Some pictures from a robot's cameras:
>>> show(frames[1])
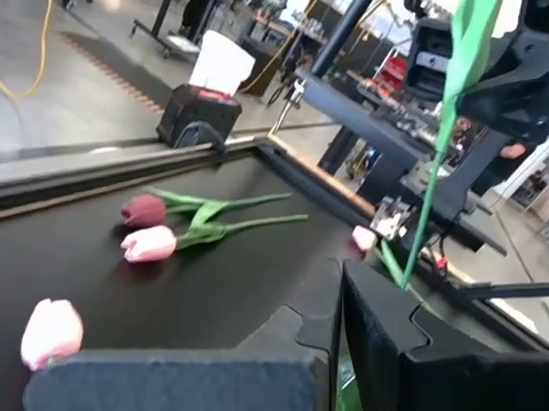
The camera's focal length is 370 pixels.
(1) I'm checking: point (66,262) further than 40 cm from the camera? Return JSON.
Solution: {"estimate": false}
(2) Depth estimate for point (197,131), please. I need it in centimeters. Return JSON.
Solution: {"estimate_cm": 63.4}
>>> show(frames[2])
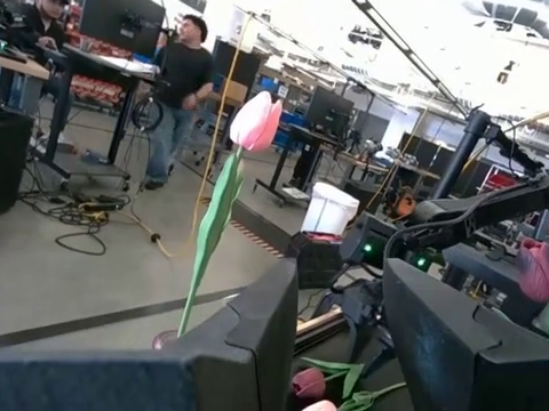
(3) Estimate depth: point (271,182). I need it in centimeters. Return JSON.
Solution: {"estimate_cm": 475.1}
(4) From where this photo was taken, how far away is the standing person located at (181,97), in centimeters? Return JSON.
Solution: {"estimate_cm": 327.9}
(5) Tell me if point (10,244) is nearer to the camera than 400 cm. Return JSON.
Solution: {"estimate": true}
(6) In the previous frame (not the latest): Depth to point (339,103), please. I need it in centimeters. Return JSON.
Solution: {"estimate_cm": 104.2}
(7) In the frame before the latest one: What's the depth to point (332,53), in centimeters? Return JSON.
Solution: {"estimate_cm": 108.8}
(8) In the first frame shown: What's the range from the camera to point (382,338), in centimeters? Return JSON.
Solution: {"estimate_cm": 6.5}
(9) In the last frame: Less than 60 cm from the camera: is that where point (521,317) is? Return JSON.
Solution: {"estimate": false}
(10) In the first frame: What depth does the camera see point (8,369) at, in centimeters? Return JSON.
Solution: {"estimate_cm": 24.3}
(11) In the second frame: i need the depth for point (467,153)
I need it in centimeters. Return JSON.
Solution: {"estimate_cm": 111.0}
